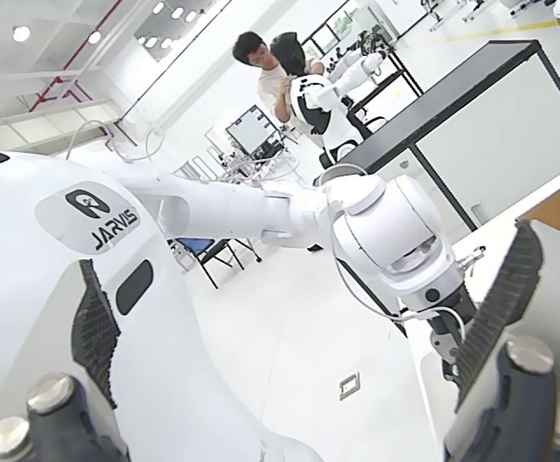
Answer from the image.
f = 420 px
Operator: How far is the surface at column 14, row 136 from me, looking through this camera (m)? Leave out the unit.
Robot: 5.57
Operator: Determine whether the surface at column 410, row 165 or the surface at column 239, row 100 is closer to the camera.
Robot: surface at column 410, row 165
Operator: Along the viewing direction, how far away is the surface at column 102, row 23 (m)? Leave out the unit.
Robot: 6.05
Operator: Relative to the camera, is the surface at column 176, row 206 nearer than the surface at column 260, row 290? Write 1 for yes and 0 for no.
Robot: 1
